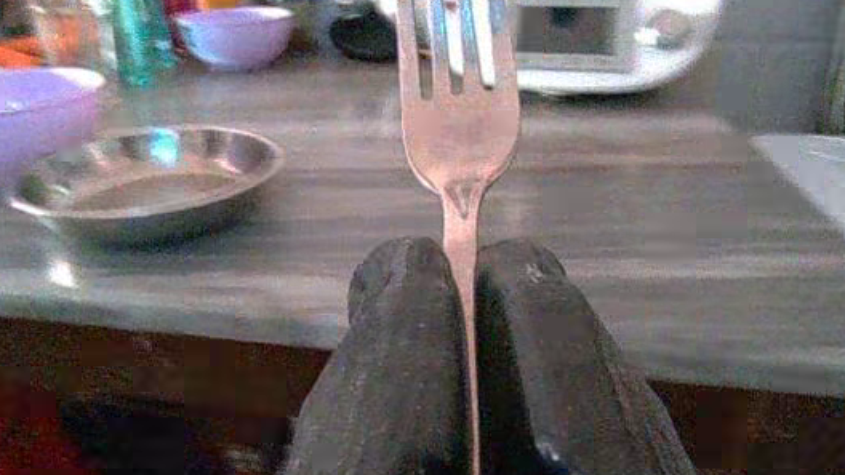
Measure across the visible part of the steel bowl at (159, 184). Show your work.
True span ~ 15.0 cm
Edges: (9, 195), (271, 177)
Span in pixels = sqrt((271 - 9)**2 + (195 - 177)**2) = 263 px
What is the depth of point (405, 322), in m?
0.07
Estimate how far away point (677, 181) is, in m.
0.44
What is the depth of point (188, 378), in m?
0.34
